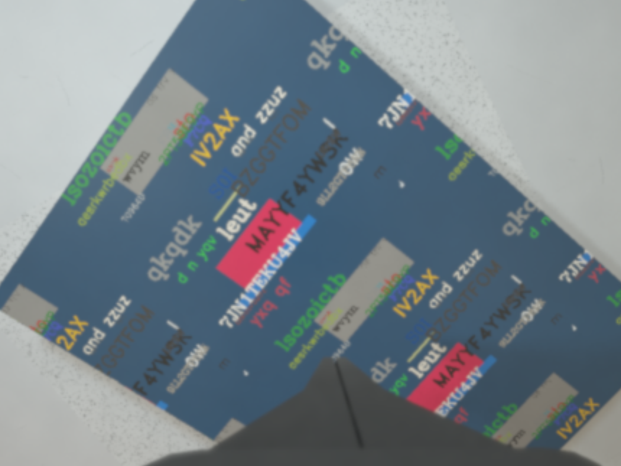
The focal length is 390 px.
foreground pick, the book at pixel <315, 241> vs the spot at <357, 371>	spot at <357, 371>
less depth (the spot at <59, 447> vs the spot at <509, 352>)	spot at <509, 352>
the spot at <462, 245> distance from viewpoint (inches)	6.5
the spot at <213, 344> distance from lens (inches)	6.6
